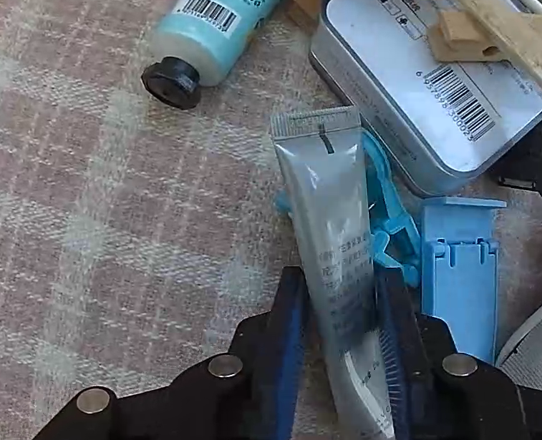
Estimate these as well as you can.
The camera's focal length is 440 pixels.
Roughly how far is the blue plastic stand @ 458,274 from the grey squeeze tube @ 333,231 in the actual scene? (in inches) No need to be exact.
approximately 2 inches
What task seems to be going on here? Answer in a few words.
Picking up a silvery-grey tube
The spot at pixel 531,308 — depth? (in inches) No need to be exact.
approximately 6 inches
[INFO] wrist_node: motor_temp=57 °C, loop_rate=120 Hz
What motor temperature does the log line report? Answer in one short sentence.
The motor temperature is 57 °C.
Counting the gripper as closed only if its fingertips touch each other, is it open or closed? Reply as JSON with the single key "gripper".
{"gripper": "open"}
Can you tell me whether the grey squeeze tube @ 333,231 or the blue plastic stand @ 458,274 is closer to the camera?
the grey squeeze tube
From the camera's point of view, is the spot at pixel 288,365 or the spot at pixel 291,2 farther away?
the spot at pixel 291,2
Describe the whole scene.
A black gripper reaches over a beige checked surface, with a flat silvery-grey tube between its fingers. Around it are blue plastic pieces, a silver tin with a barcode, and a light wooden item resting on the tin. A teal tube with a black cap lies near the top.
